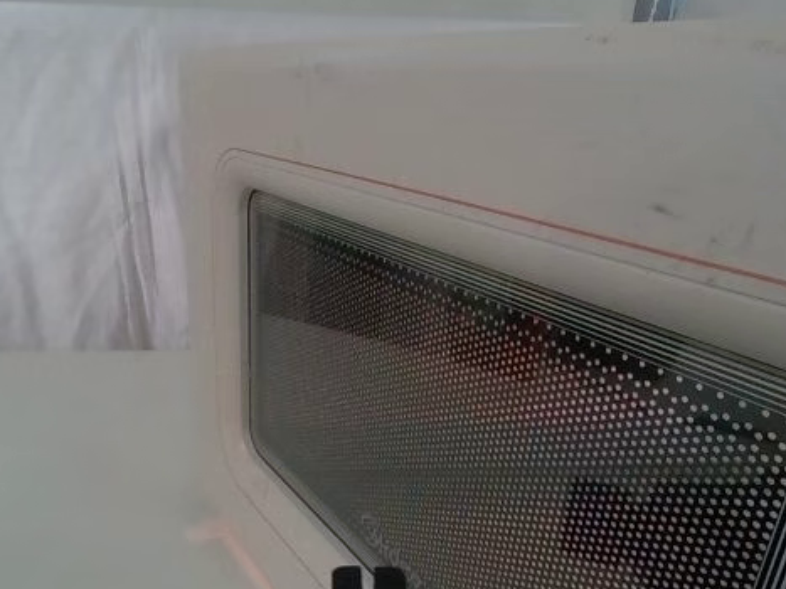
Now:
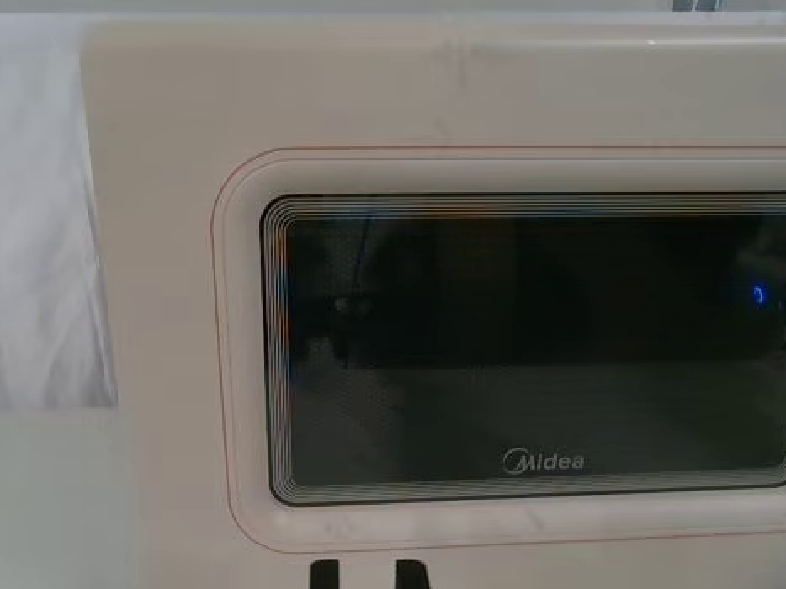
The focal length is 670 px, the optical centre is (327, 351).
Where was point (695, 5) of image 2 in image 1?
[653, 15]
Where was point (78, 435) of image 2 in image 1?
[114, 371]
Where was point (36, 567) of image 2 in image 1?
[99, 465]
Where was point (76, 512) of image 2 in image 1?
[124, 427]
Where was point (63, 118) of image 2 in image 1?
[102, 99]
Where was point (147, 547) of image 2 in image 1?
[204, 435]
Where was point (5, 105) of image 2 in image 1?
[52, 85]
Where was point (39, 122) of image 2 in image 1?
[81, 101]
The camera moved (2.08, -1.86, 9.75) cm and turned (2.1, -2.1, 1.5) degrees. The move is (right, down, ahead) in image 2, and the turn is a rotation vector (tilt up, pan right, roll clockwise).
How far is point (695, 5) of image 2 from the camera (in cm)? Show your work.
Same point in image 1: (653, 15)
Lens distortion: small
Without the rotation = (653, 15) rotated by (-2.1, 2.1, -1.5) degrees = (669, 31)
Disparity in x = 669 - 695 = -26 px
Pixels from centre = 669 - 327 = 342 px
Depth = (focal length * move right - pixels from centre * move ahead) / disparity = (670 * 2.08 - 342 * 9.75) / (-26) = (1393.6 - 3334.5) / (-26) = -1940.9 / (-26) = 74.7 cm
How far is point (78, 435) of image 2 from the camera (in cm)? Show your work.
Same point in image 1: (114, 371)
Lens distortion: small
Without the rotation = (114, 371) rotated by (-2.1, 2.1, -1.5) degrees = (141, 400)
Disparity in x = 141 - 78 = 63 px
Pixels from centre = 141 - 327 = -186 px
Depth = (focal length * move right - pixels from centre * move ahead) / disparity = (670 * 2.08 - (-186) * 9.75) / 63 = (1393.6 - (-1813.5)) / 63 = 3207.1 / 63 = 50.9 cm
